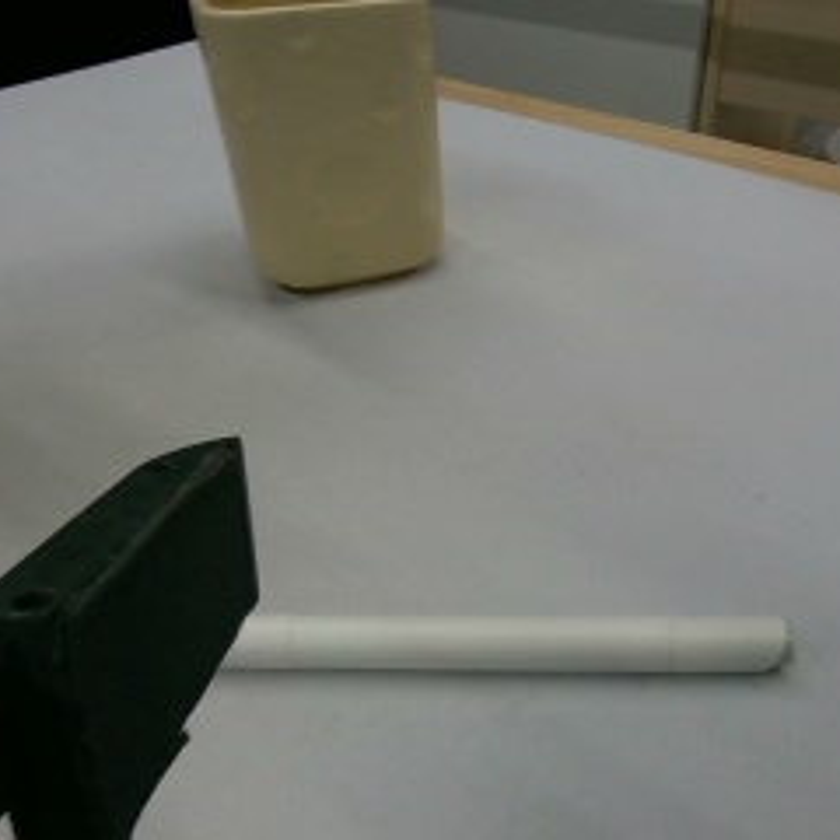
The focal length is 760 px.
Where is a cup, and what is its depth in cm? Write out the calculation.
Location: (316, 61)
Edges: (226, 147), (436, 133)
Size in the image = √((436 − 226)² + (147 − 133)²) = 210 px
Actual size ≈ 7.8 cm
Depth = focal length × actual size ÷ size in the image = 760 × 7.8 ÷ 210 = 28.2 cm
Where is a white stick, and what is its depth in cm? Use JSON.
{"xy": [285, 642], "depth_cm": 18.3}
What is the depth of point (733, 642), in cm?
17.8
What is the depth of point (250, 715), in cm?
17.4
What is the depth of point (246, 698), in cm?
17.7
